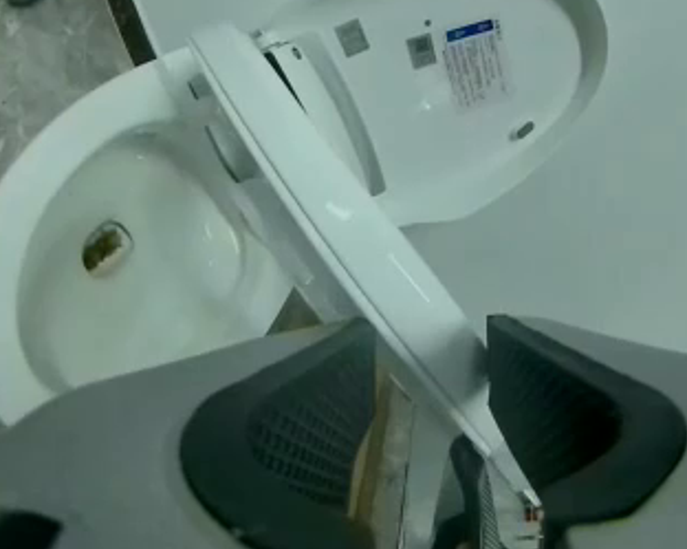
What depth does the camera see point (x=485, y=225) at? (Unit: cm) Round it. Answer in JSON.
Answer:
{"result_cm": 71}
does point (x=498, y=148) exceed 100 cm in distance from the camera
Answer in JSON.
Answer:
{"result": false}
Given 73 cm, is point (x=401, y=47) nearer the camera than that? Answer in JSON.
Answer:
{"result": true}
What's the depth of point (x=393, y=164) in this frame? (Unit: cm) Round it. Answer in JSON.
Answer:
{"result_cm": 55}
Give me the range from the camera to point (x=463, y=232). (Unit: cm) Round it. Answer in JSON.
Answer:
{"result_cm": 74}
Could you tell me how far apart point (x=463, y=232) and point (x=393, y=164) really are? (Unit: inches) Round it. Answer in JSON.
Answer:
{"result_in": 11}
